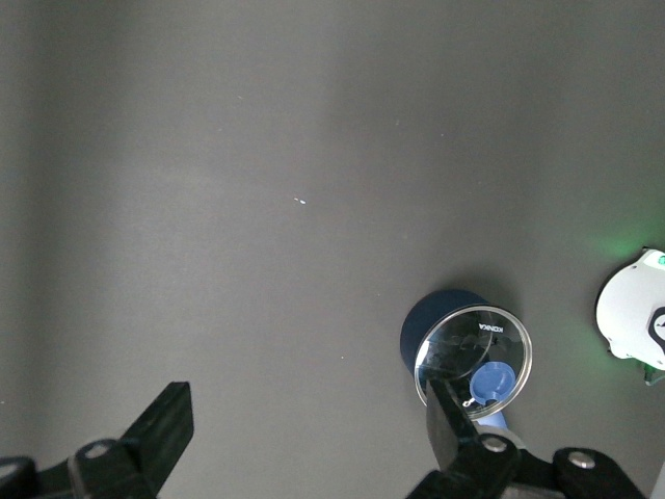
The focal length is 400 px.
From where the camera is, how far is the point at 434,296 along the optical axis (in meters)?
0.588

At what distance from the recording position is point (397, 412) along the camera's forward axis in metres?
0.638

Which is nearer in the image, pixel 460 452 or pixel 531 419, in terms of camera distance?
pixel 460 452

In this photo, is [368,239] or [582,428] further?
[582,428]

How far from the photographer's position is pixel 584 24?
0.538 metres

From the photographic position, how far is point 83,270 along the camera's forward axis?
1.695 ft

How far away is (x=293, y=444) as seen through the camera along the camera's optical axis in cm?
62.3

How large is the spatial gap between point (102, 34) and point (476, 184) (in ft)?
1.657

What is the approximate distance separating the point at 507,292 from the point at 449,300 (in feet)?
0.388

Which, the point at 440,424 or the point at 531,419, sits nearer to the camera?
the point at 440,424

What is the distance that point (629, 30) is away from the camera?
0.549 metres

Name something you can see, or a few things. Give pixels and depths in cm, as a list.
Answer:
- blue saucepan (468, 352): 53.4 cm

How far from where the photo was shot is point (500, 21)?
0.522m

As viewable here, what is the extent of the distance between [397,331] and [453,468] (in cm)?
51.9

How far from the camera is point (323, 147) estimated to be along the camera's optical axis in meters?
0.526

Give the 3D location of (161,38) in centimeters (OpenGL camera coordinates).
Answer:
(-20.5, 25.2, -46.9)

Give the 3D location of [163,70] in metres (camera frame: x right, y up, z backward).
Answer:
(-0.206, 0.219, -0.477)

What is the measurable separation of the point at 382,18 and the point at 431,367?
0.452 m
